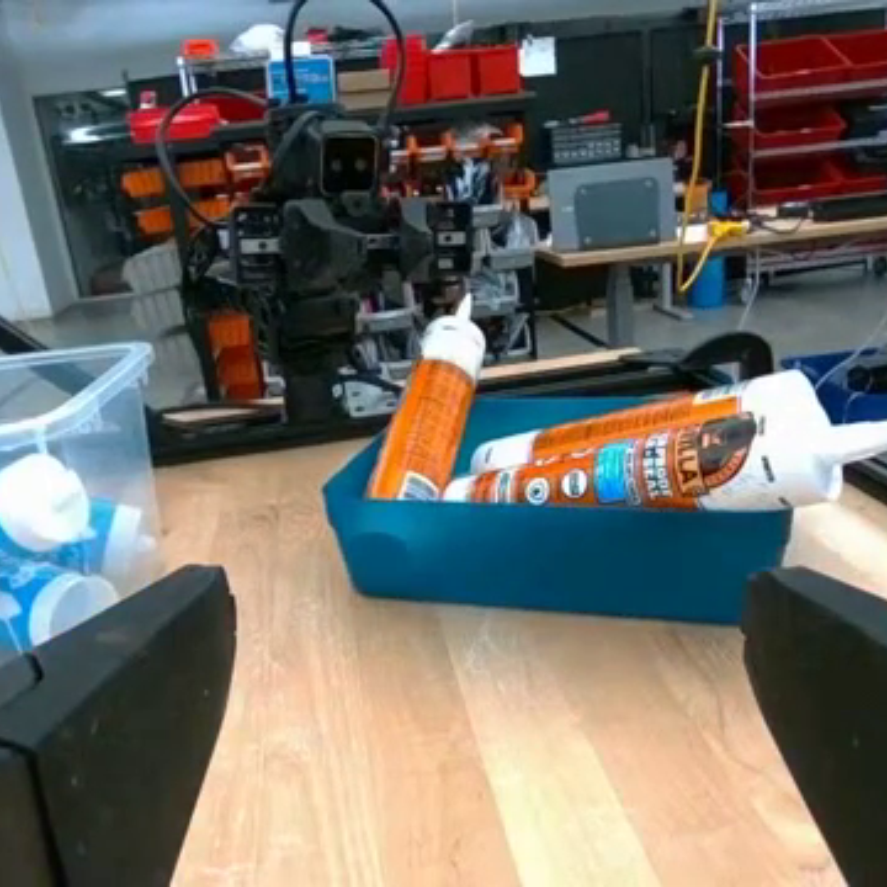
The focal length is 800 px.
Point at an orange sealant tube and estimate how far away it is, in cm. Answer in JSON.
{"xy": [415, 466], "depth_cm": 48.8}
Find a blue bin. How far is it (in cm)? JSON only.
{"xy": [617, 562], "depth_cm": 40.7}
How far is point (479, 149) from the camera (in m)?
2.145
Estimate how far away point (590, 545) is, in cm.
40.7
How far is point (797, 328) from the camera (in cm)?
357.8
